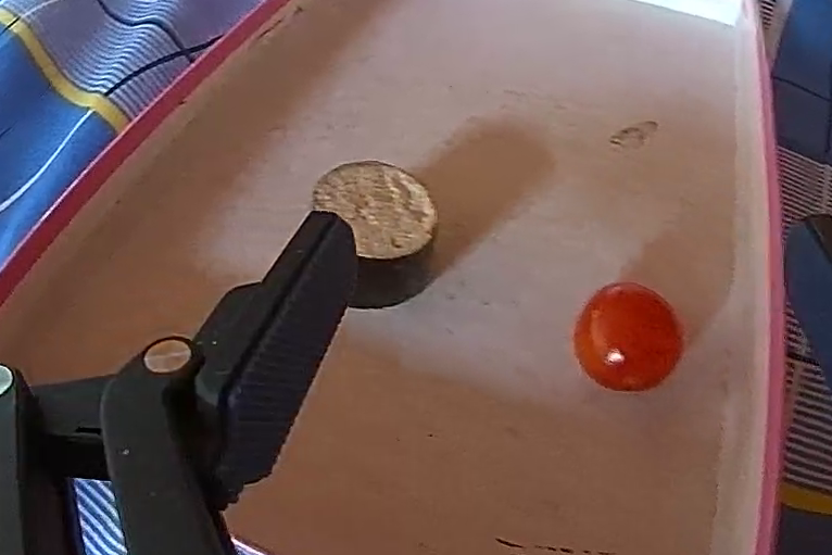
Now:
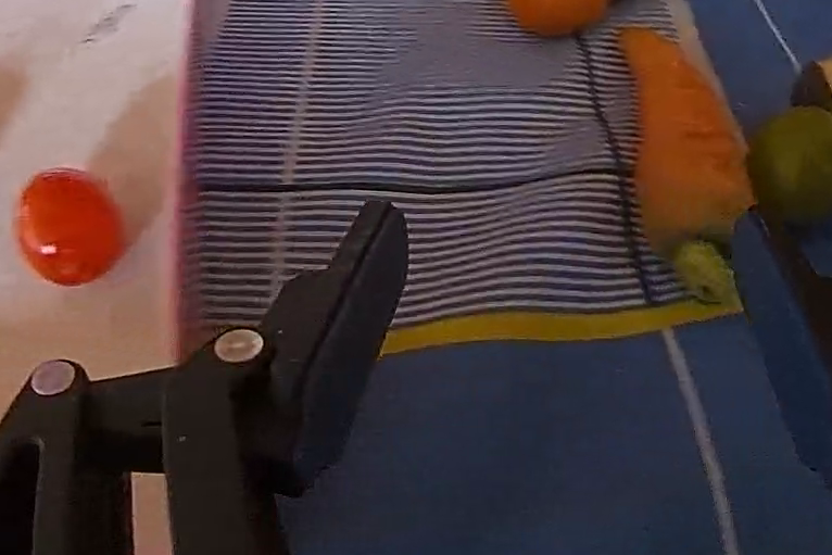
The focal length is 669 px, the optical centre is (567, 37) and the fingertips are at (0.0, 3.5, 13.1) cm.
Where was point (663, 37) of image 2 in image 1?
out of view
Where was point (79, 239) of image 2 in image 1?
[649, 359]
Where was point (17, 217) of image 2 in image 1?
[585, 316]
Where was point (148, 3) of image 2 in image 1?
[681, 131]
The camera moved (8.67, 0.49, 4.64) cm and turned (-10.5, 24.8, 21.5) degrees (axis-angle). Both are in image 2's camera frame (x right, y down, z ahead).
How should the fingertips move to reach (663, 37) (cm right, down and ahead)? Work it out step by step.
Same point in image 1: out of view, so can't triangulate
Depth ≈ 22.7 cm
Right of the camera = (x - centre x) * depth / focal length = (663 - 567) * 22.7 / 669 = 3.3 cm
Down from the camera = (y - centre y) * depth / focal length = (37 - 37) * 22.7 / 669 = 0.0 cm
Offset = (right, down, depth) - fingertips = (3.3, 0.0, 22.7) - (0.0, 3.5, 13.1) = (3.3, -3.5, 9.6) cm
Would the fingertips close on that exact spot? no
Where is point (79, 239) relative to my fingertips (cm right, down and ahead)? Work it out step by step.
Same point in image 1: (649, 359)
Lens distortion: too large to triangulate
Depth ≈ 11.6 cm
Right of the camera ≈ -11.0 cm
Down from the camera ≈ 4.6 cm
Offset = (right, down, depth) - fingertips = (-11.0, 4.6, 11.6) - (0.0, 3.5, 13.1) = (-11.0, 1.1, -1.5) cm
Would the fingertips close on that exact spot? no
